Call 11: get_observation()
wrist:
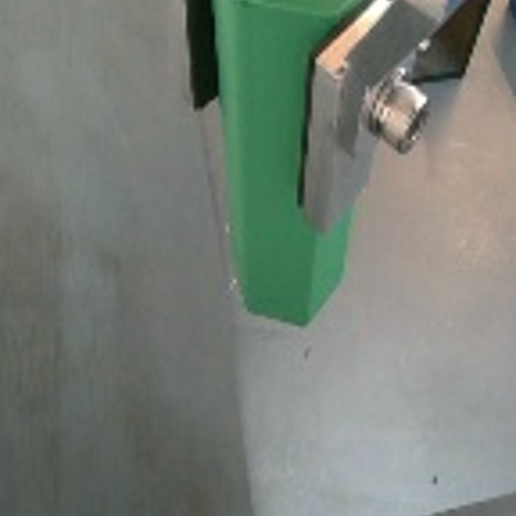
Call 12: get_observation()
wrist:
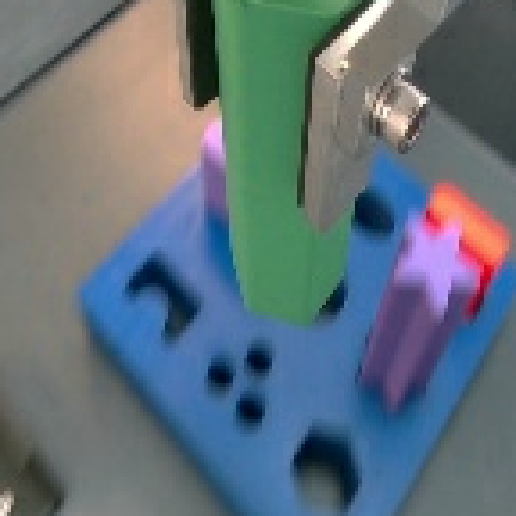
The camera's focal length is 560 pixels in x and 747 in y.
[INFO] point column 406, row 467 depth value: 35 centimeters.
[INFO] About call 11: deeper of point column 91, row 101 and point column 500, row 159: Point column 500, row 159.
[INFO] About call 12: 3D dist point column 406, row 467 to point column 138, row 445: 18 centimeters.
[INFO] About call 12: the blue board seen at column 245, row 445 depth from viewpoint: 35 centimeters.
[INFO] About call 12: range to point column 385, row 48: 11 centimeters.
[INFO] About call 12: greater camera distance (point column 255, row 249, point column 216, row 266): Point column 216, row 266.
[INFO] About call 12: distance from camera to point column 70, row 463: 39 centimeters.
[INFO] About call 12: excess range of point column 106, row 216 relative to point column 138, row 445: 8 centimeters.
